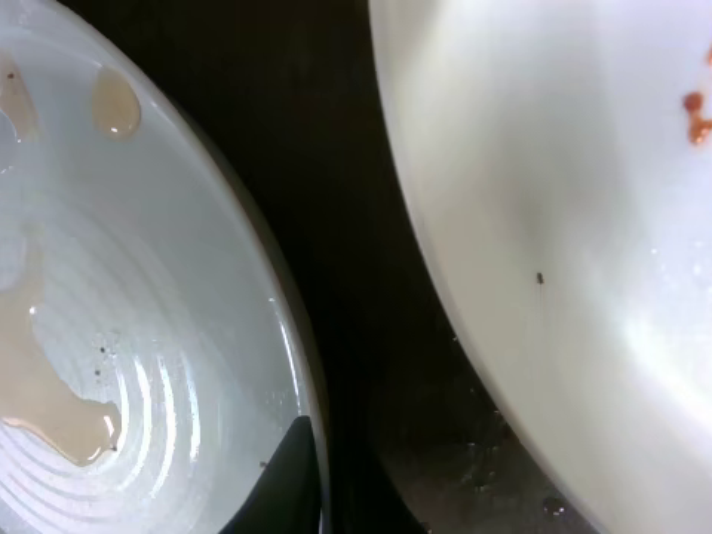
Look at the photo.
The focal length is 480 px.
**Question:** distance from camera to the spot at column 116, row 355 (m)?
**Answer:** 0.125

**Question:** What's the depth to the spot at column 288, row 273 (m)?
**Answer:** 0.100

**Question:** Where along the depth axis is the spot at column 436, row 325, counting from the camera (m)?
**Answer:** 0.089

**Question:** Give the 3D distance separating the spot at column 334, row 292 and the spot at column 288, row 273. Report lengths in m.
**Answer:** 0.012

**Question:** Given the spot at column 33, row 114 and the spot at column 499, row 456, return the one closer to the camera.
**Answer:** spot at column 499, row 456

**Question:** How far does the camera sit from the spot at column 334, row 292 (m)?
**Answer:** 0.094

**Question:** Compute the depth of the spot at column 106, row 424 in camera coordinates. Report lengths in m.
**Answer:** 0.132

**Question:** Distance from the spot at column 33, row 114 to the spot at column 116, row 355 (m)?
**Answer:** 0.066

